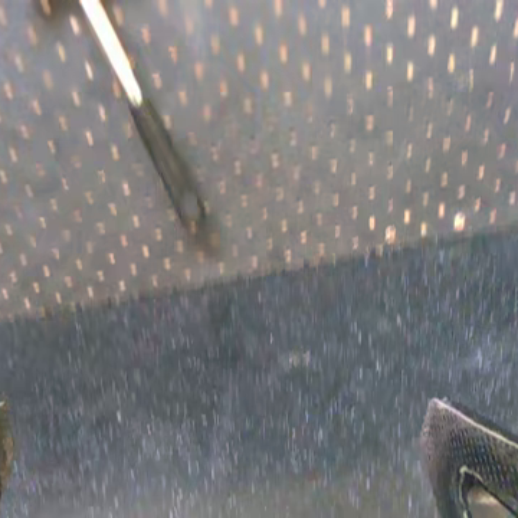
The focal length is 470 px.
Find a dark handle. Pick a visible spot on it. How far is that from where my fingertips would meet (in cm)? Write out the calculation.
Where the fingertips would meet: at (218, 408), depth ≈ 9.9 cm
Dark handle: at (173, 171), depth ≈ 31.2 cm
Forward = object depth − fingertip depth = 31.2 − 9.9 = 21.3 cm
Right of the fingertips ≈ -2.9 cm
Down from the fingertips ≈ -9.1 cm
Straight-line distance = √(forward² + right² + down²) = √(21.3² + (-2.9)² + (-9.1)²) = 23.3 cm
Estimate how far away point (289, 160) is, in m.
0.314
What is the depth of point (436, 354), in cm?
27.9
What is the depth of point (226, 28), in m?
0.268
